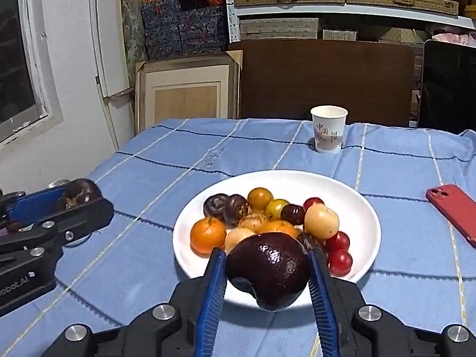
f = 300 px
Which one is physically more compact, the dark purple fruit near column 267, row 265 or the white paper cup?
The dark purple fruit.

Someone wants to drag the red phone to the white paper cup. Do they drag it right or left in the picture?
Left.

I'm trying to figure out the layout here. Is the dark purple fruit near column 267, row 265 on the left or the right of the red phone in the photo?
Left.

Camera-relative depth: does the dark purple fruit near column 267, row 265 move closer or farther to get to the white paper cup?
Farther.

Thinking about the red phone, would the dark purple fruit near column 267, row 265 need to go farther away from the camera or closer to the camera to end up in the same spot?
Farther.

